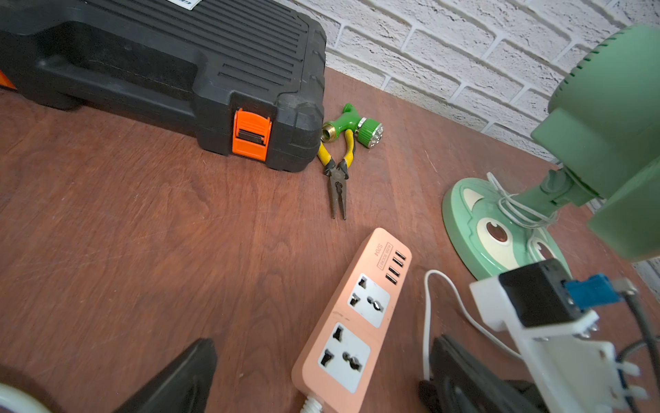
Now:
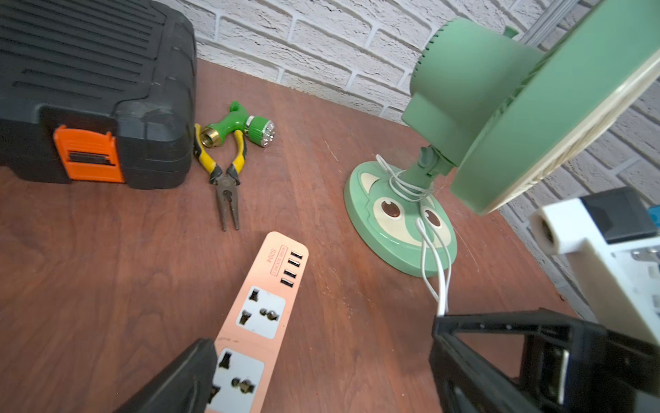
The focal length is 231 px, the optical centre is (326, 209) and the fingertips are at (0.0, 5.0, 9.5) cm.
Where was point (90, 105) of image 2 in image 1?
[262, 94]
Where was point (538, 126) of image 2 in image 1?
out of view
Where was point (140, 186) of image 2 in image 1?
[274, 166]
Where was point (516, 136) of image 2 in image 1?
out of view
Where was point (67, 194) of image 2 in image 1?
[225, 164]
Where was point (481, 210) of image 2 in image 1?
[633, 256]
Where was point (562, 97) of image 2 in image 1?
out of view
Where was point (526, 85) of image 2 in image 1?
out of view
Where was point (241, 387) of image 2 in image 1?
[350, 362]
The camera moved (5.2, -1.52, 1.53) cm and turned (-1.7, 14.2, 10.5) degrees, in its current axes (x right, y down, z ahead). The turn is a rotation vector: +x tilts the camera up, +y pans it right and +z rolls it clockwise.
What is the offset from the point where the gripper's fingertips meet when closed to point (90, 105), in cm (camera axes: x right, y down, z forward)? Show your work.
In image 1: (262, 94)
Lens distortion: small
Without the rotation = (262, 94) rotated by (1.7, -14.2, -10.5) degrees = (168, 92)
Parallax in x = 168 - 90 = 78 px
Pixels from centre = 168 - 326 = -158 px
Depth = (focal length · move right - pixels from centre · move ahead) / parallax = (231 · 5.2 - (-158) · 1.53) / 78 = (1201.2 - (-241.74)) / 78 = 1442.94 / 78 = 18.5 cm
Right of the camera ≈ -18.9 cm
Down from the camera ≈ -7.9 cm
Offset = (right, down, depth) - fingertips = (-18.9, -7.9, 18.5) - (0.0, 5.0, 9.5) = (-18.9, -12.9, 9.0) cm
If I closed now, would that point be between the fingertips? no
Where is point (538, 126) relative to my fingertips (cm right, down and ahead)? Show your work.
In image 1: out of view, so can't triangulate
Depth ≈ 17.1 cm
Right of the camera ≈ 15.7 cm
Down from the camera ≈ -5.7 cm
Offset = (right, down, depth) - fingertips = (15.7, -5.7, 17.1) - (0.0, 5.0, 9.5) = (15.7, -10.7, 7.6) cm
If I closed now, would that point be between the fingertips? no
